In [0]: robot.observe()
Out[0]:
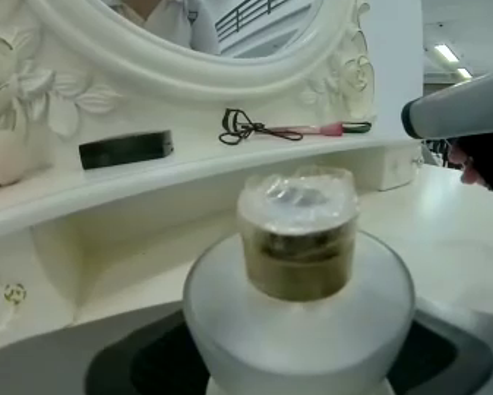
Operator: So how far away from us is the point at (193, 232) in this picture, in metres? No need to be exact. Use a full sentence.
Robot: The camera sees the point at (193, 232) at a depth of 0.24 m.
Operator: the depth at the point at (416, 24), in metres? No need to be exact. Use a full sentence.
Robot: The distance between the lens and the point at (416, 24) is 0.49 m.
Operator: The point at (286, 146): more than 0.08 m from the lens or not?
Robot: yes
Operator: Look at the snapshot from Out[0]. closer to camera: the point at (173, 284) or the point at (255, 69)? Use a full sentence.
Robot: Measured from the camera, the closer of the point at (173, 284) and the point at (255, 69) is the point at (173, 284).
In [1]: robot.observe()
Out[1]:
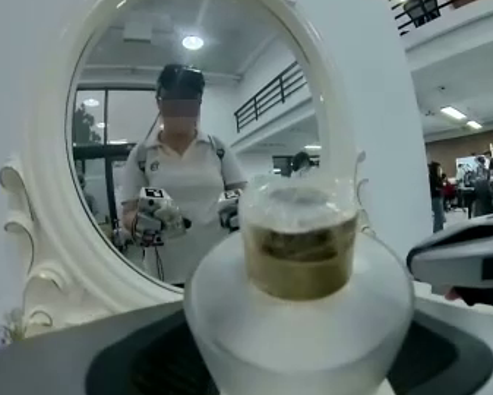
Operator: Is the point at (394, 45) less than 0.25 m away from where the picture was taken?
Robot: no
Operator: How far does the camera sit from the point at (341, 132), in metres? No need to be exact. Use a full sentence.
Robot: The picture puts the point at (341, 132) at a depth of 0.43 m.
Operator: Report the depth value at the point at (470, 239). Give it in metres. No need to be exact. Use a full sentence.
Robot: In this image, the depth of the point at (470, 239) is roughly 0.14 m.
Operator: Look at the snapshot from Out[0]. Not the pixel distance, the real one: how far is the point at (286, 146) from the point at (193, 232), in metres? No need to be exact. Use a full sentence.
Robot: The straight-line distance between the point at (286, 146) and the point at (193, 232) is 0.13 m.
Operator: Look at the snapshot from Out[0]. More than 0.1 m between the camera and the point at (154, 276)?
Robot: yes
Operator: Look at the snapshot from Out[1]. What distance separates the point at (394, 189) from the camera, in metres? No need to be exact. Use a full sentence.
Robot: Relative to the camera, the point at (394, 189) sits at a depth of 0.53 m.
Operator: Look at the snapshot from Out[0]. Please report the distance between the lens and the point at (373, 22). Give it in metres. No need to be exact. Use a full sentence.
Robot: From where the picture was taken, the point at (373, 22) is about 0.35 m away.
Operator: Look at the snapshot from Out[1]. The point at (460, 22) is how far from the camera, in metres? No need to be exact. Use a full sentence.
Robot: The point at (460, 22) appears at a camera distance of 1.21 m.
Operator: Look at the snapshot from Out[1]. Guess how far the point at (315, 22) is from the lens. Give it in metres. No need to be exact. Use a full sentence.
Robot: From where the picture was taken, the point at (315, 22) is about 0.41 m away.
